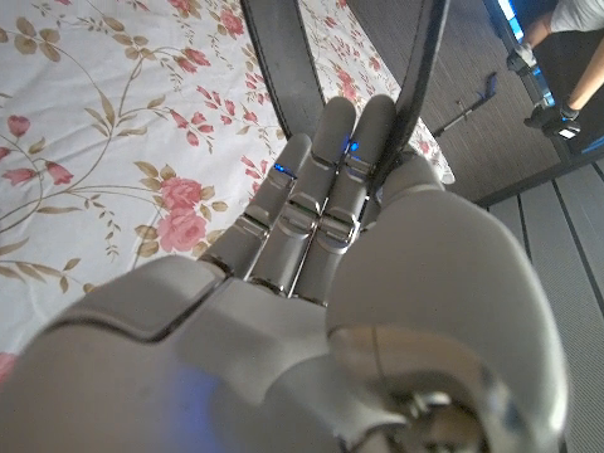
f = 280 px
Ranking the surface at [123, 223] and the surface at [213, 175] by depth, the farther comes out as the surface at [213, 175].
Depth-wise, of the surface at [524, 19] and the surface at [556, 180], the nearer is the surface at [524, 19].
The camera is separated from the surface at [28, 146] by 12 inches.
